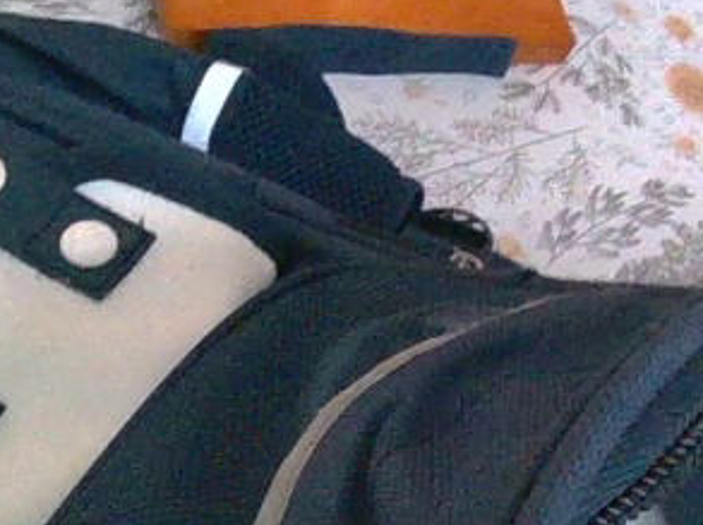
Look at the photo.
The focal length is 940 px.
Q1. Give the depth of the surface at 553,519 relative to the camera. Tell me briefly.
A1. Somewhere near 8.2 cm.

Q2. Give the depth of the surface at 193,85 relative to the camera. Tell me briefly.
A2. Somewhere near 33.4 cm.

Q3. Give the depth of the surface at 565,463 relative to the camera. Tell me briefly.
A3. Somewhere near 8.5 cm.

Q4. Give the depth of the surface at 663,463 relative to the camera. Tell me briefly.
A4. Somewhere near 12.2 cm.

Q5. Give the depth of the surface at 445,135 relative to the camera. Tell me briefly.
A5. Somewhere near 45.1 cm.

Q6. Give the depth of the surface at 701,269 relative to the camera. Tell me briefly.
A6. Somewhere near 44.0 cm.

Q7. Let me know the depth of the surface at 37,204. Answer in a sentence.
A7. The surface at 37,204 sits about 25.5 cm away.

Q8. Compute the norm of the vector from the surface at 553,519 to the surface at 663,463. Answer in a sentence.
A8. My estimate is 4.7 cm.

